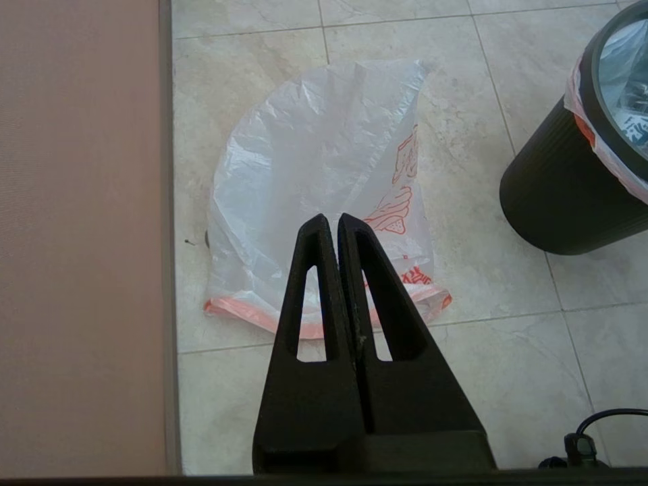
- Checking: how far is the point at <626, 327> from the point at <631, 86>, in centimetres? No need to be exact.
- The 3D distance between the point at <626, 327> and the point at <631, 86> comes to 37 centimeters.
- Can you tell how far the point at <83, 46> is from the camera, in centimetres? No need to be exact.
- The distance from the camera to the point at <83, 46> comes out to 43 centimeters.
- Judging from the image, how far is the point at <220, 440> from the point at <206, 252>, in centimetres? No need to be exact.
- Measured in 3D, the distance from the point at <220, 440> to the point at <206, 252> is 29 centimeters.
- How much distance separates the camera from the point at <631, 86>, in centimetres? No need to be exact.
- The distance from the camera to the point at <631, 86> comes out to 61 centimeters.
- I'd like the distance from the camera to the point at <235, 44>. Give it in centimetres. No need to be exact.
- By my estimate, the point at <235, 44> is 90 centimeters from the camera.
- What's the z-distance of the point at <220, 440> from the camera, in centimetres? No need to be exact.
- From where the picture was taken, the point at <220, 440> is about 61 centimeters away.
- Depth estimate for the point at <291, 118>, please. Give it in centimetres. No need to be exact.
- Measured from the camera, the point at <291, 118> is 58 centimeters away.
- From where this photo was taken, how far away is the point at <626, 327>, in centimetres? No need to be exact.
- By my estimate, the point at <626, 327> is 72 centimeters from the camera.
